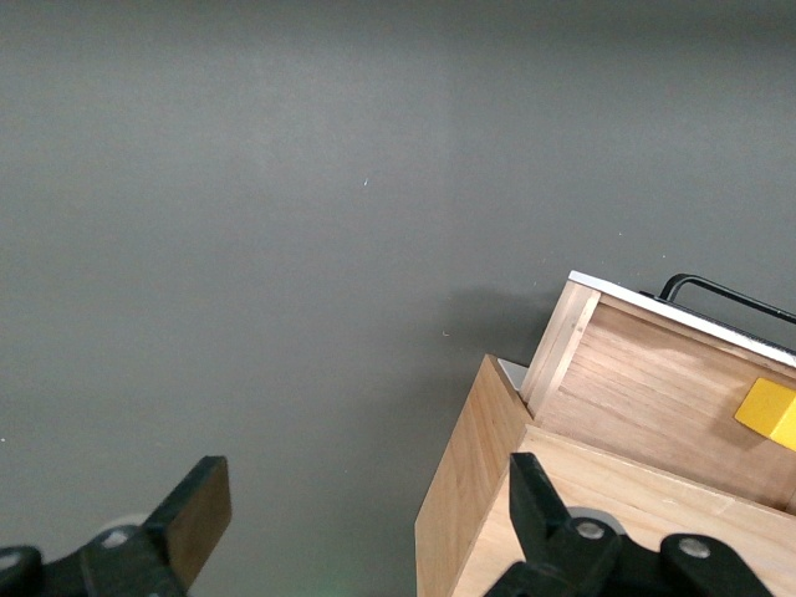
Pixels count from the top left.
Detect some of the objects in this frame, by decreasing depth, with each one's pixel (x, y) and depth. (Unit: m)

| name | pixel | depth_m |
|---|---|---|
| wooden drawer box | [627, 402] | 0.471 |
| yellow block | [769, 408] | 0.442 |

